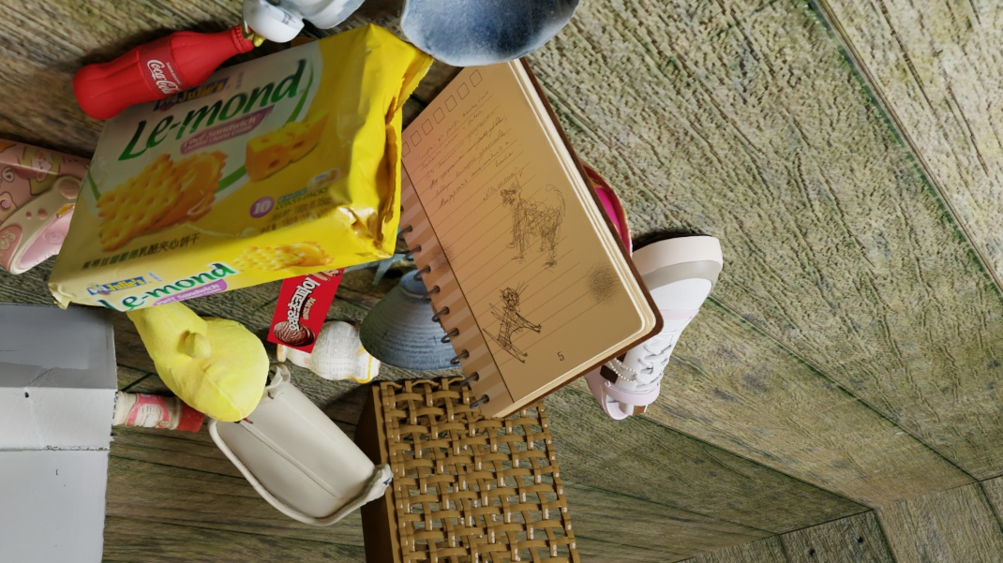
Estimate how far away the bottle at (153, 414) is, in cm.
101.6
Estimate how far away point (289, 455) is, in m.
0.94
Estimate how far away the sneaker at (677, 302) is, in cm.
92.8
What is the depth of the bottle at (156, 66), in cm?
55.1
